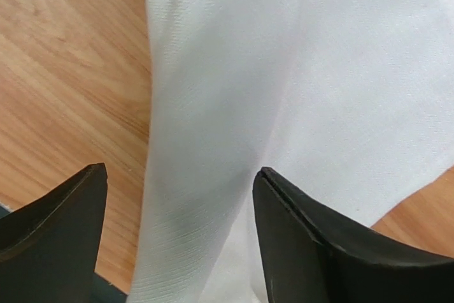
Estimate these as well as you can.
<question>In gripper-forward terms, how far away is the white napkin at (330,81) from the tips?
Options: 0.5 in | 5.2 in | 1.1 in | 2.4 in</question>
<answer>2.4 in</answer>
<question>Check whether the white napkin lies right of the TCP.
Options: No | Yes</question>
<answer>Yes</answer>
